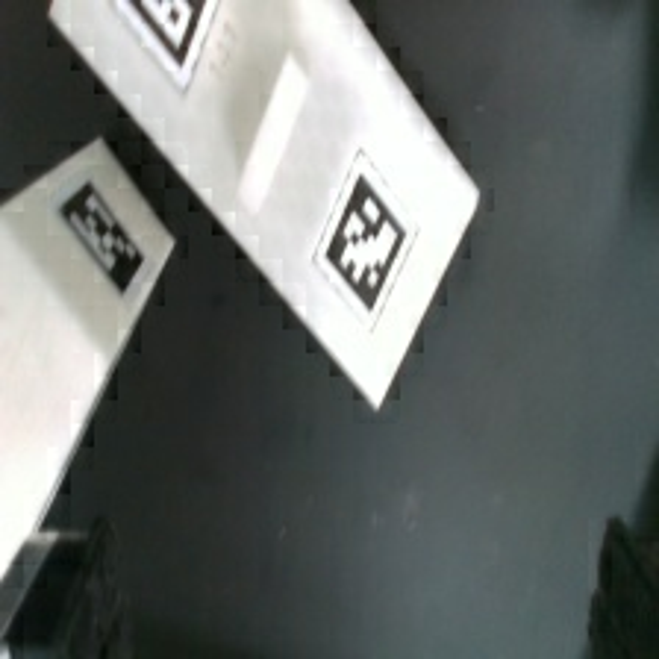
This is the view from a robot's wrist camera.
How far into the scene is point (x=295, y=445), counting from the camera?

18.3 cm

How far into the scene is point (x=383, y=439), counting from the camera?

18.5 cm

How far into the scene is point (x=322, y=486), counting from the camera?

18.8 cm

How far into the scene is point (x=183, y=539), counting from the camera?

18.8 cm

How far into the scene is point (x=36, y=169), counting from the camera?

15.5 cm

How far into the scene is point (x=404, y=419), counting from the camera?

18.4 cm

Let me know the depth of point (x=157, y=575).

19.1 cm

